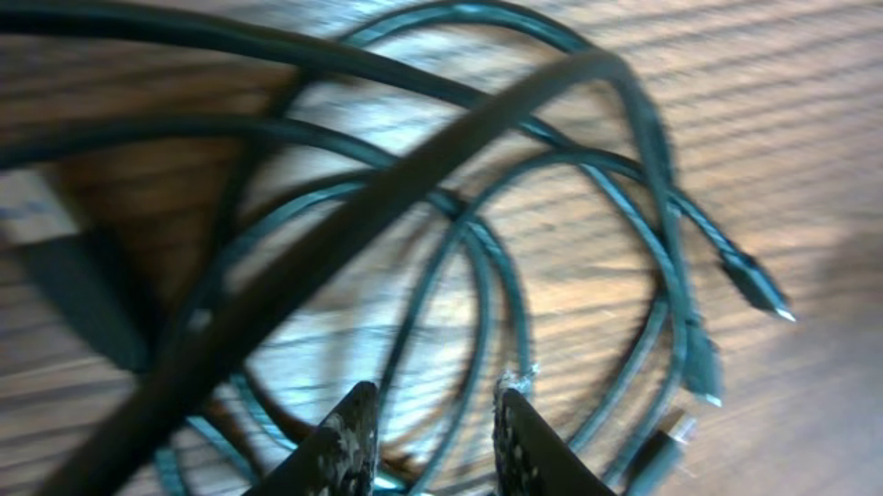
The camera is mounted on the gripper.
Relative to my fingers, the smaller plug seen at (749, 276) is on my right.
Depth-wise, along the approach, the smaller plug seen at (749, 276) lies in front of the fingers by 68 mm.
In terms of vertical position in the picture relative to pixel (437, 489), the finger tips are further up.
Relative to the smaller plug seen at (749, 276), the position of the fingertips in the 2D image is lower.
